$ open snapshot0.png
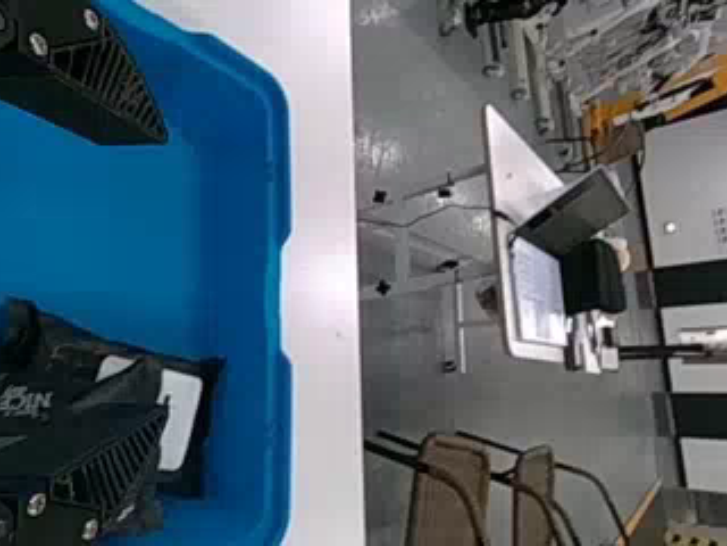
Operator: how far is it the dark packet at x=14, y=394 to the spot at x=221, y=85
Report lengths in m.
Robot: 0.23 m.
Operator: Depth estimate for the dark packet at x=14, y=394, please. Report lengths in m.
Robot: 0.22 m.
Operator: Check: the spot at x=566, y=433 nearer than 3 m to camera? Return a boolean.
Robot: False
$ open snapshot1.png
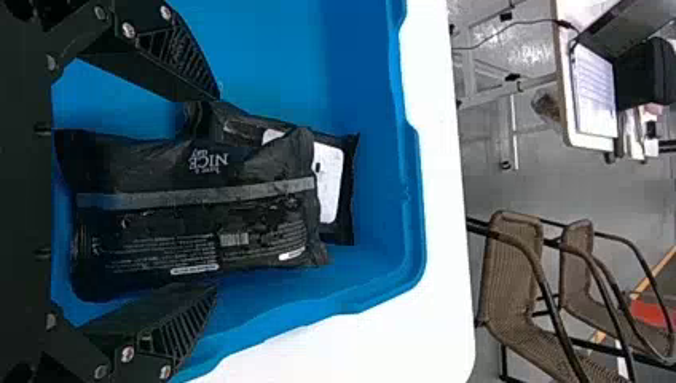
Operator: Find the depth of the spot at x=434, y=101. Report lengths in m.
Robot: 0.41 m.
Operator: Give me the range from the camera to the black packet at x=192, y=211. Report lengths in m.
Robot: 0.18 m.
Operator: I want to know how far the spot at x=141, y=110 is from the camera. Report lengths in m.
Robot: 0.20 m.
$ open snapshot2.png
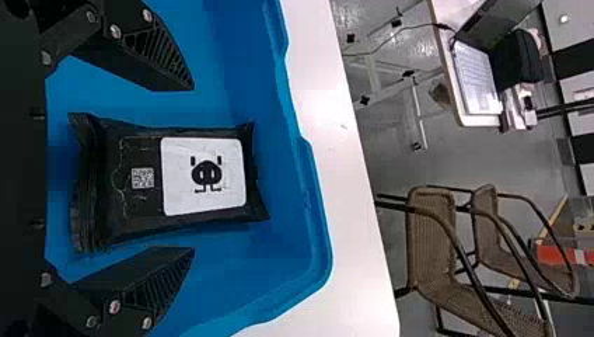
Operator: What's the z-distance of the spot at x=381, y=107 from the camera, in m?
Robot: 1.98 m.
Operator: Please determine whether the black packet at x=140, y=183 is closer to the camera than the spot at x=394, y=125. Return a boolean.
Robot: True
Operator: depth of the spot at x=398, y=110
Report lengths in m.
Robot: 2.13 m.
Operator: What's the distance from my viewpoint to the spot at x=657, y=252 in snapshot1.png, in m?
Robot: 4.96 m.
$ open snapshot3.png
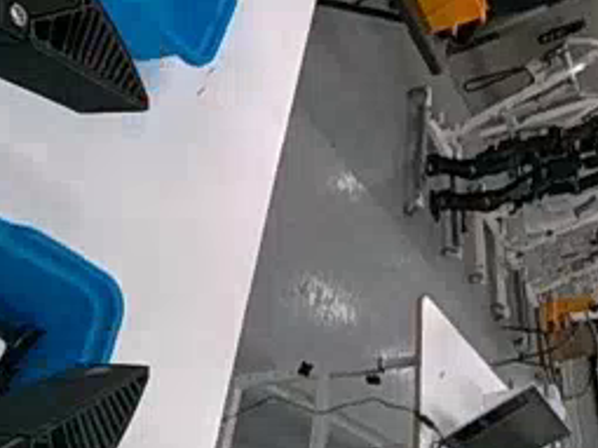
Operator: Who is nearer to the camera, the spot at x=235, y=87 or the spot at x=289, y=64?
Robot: The spot at x=235, y=87.
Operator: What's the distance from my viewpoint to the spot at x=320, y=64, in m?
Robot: 2.54 m.
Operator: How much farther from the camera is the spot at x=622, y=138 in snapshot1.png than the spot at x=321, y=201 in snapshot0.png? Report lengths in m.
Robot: 0.67 m.
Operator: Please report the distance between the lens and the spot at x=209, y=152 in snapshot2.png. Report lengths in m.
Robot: 0.23 m.
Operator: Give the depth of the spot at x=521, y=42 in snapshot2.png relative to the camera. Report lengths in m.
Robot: 1.10 m.
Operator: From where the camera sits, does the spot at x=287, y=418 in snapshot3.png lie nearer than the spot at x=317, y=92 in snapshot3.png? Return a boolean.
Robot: True
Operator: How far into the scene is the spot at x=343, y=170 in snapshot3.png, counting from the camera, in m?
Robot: 2.52 m.
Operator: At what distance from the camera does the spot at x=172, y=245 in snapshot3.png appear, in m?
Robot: 0.48 m.
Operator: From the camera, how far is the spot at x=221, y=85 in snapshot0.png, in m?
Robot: 0.34 m.
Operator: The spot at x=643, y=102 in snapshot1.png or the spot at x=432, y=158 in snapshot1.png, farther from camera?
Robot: The spot at x=643, y=102 in snapshot1.png.
